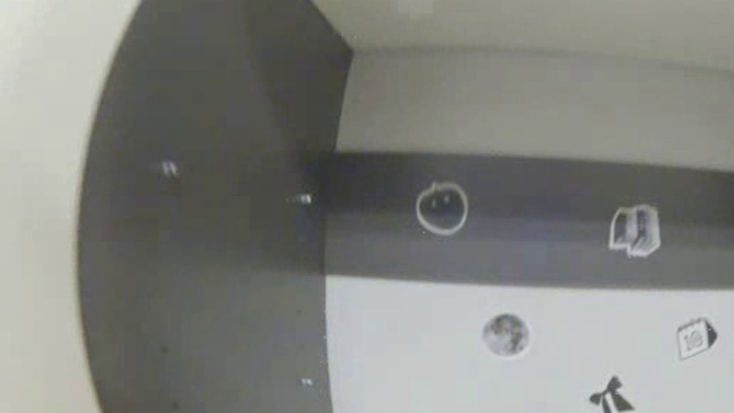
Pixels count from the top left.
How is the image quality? The image is soft and slightly blurry, with muted, nearly grey colours.
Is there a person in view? No, nobody is in view.
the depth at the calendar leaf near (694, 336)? 31.2 cm.
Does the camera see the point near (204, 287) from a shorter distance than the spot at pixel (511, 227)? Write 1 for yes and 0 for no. 1
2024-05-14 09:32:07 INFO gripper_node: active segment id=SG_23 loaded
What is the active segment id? The active segment id is SG_23.
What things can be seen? There is a dark panel with small holes or fittings, a dark horizontal band, pale surfaces, and small pictures of a round outlined shape, a book, a moon, a calendar and a bow.
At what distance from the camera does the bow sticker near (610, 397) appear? 32.8 cm.
